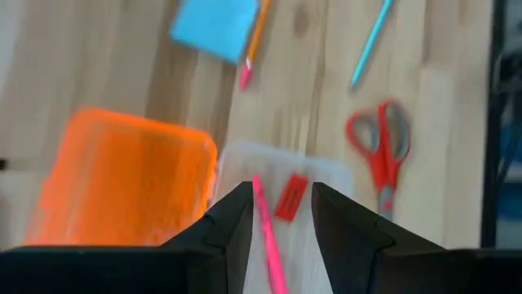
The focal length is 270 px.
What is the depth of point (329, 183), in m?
0.29
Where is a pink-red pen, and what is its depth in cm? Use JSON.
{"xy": [267, 237], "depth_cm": 28.4}
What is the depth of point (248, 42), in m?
0.30
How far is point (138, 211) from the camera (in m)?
0.27
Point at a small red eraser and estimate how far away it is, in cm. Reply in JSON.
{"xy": [289, 197], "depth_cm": 28.0}
